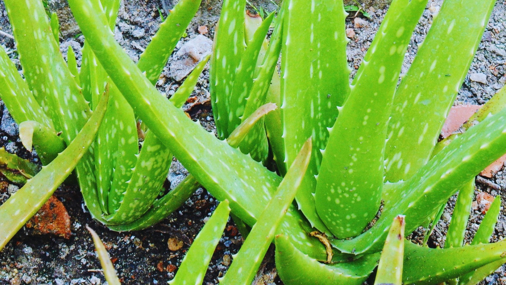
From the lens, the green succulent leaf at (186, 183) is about 581mm away.
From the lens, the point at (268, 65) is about 556mm away.
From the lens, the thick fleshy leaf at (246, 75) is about 602mm away.
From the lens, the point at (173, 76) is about 823mm away.
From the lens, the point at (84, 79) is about 641mm away.
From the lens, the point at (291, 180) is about 459mm away.
